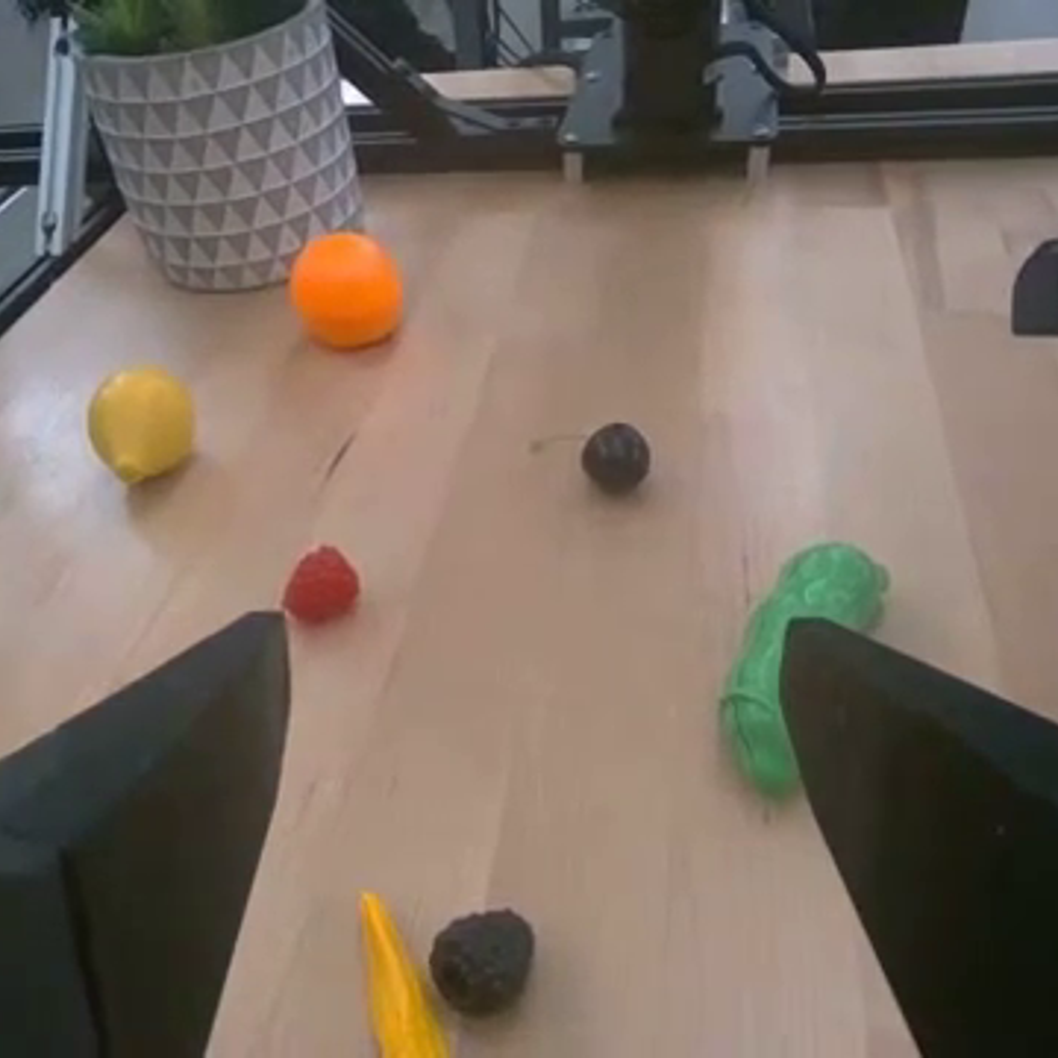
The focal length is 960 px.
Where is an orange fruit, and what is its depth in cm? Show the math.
Position in the image: (348, 283)
Edge pixels: (345, 233), (345, 348)
Span in pixels = 348 - 233 = 115 px
Real span ~ 5.3 cm
Depth = focal length * real span / span in pixels = 960 * 5.3 / 115 = 44.2 cm
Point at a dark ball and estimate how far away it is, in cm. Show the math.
Position in the image: (486, 941)
Edge pixels: (430, 963), (530, 963)
Span in pixels = 530 - 430 = 100 px
Real span ~ 2.4 cm
Depth = focal length * real span / span in pixels = 960 * 2.4 / 100 = 23.0 cm
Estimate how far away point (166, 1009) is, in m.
0.074
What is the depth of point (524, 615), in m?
0.326
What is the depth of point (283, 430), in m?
0.425
